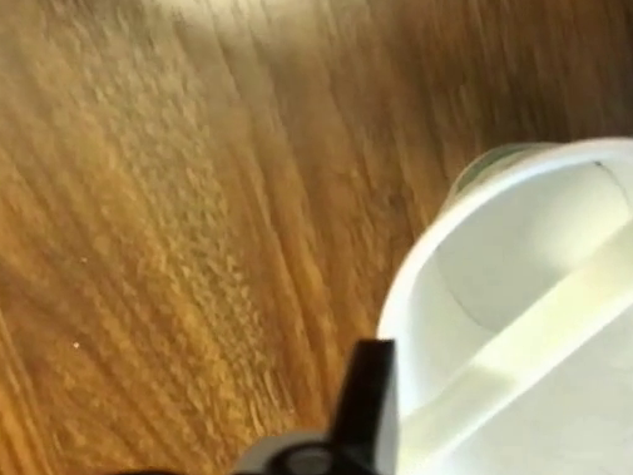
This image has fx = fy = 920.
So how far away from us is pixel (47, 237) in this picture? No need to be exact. 29 cm
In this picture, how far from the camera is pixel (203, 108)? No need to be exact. 28 cm
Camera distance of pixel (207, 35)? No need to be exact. 27 cm
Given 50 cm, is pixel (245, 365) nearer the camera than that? Yes
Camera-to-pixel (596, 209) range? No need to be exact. 27 cm
